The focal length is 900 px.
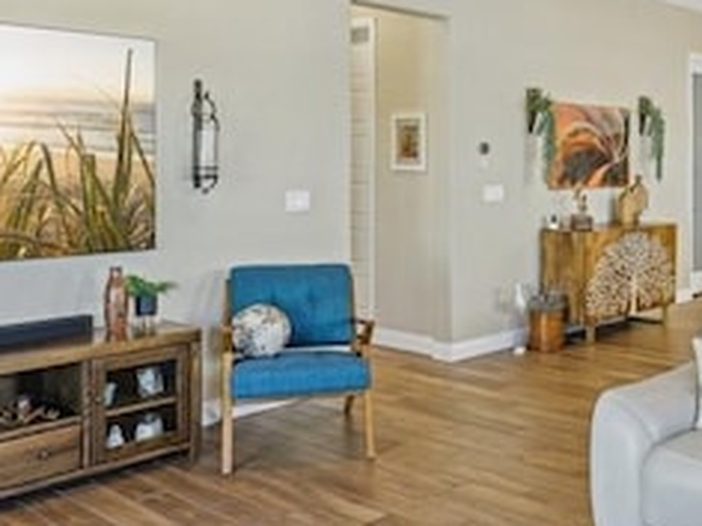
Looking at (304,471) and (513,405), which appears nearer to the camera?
(304,471)

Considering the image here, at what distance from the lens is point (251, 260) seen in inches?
206

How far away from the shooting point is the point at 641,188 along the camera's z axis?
23.7 ft

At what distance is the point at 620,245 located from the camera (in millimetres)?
6896

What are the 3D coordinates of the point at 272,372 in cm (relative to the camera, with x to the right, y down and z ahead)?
(-33, 49, 446)

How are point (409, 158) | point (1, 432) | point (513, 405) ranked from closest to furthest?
point (1, 432) < point (513, 405) < point (409, 158)

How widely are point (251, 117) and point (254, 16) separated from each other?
56 centimetres

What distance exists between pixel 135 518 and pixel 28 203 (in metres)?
1.46

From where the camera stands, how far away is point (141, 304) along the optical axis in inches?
181

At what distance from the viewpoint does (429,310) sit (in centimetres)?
656

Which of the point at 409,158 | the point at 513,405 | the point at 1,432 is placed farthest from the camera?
the point at 409,158

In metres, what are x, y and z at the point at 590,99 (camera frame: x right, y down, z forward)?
(1.97, -1.34, 7.11)

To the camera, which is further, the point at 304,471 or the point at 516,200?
the point at 516,200

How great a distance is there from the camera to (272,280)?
16.1ft

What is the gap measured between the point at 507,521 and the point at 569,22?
14.6 feet

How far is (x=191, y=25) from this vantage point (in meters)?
4.85

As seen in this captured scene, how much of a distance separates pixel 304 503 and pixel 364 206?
332 cm

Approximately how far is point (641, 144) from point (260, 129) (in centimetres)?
394

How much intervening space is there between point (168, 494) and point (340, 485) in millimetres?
723

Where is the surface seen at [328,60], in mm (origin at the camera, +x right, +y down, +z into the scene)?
(-120, -1213, 5395)

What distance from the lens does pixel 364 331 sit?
4750 millimetres

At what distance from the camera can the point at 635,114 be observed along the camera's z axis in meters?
7.55

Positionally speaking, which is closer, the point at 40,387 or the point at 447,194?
the point at 40,387
